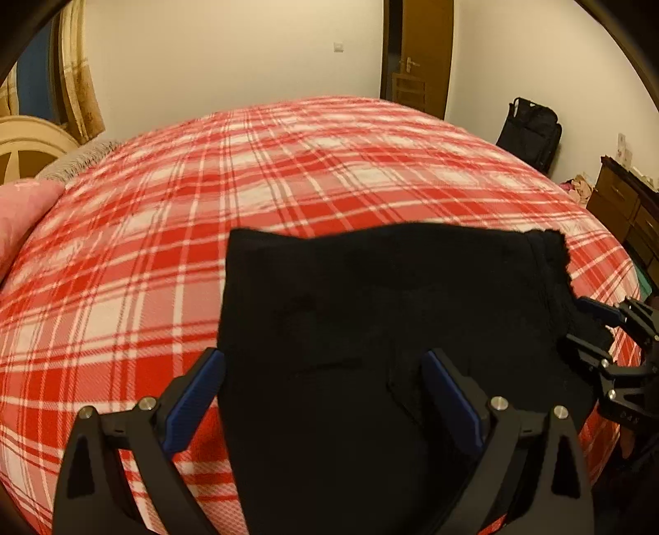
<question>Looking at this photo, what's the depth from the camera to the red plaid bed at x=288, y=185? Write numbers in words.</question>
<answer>thirty-two centimetres</answer>
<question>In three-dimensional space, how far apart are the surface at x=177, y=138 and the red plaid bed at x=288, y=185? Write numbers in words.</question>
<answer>sixty-three centimetres</answer>
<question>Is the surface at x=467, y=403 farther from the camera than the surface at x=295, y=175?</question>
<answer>no</answer>
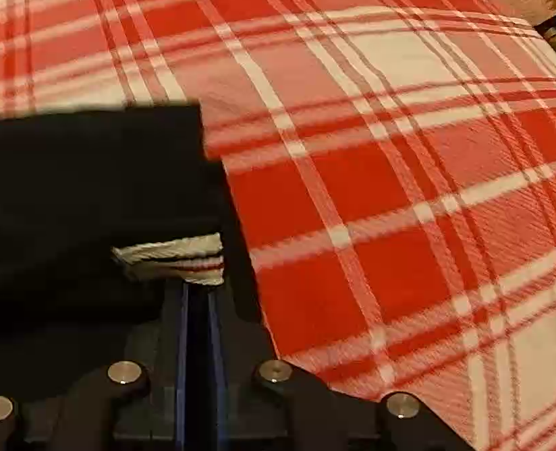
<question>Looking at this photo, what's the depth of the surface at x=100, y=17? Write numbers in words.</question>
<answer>twenty-one centimetres</answer>
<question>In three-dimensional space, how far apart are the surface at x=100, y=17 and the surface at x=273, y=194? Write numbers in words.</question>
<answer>sixteen centimetres</answer>
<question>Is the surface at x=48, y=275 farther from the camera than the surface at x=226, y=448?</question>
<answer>yes</answer>
